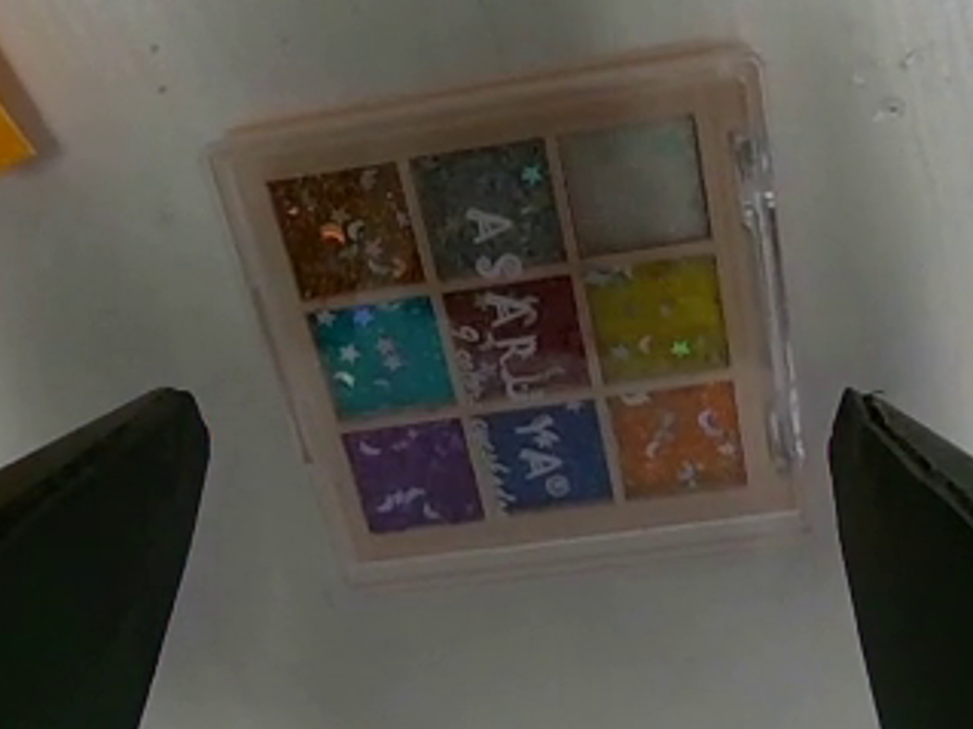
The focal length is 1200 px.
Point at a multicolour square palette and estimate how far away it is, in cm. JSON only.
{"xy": [520, 276], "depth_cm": 16.2}
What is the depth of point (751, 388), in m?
0.17
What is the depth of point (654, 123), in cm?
15.4
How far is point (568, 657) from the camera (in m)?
0.19
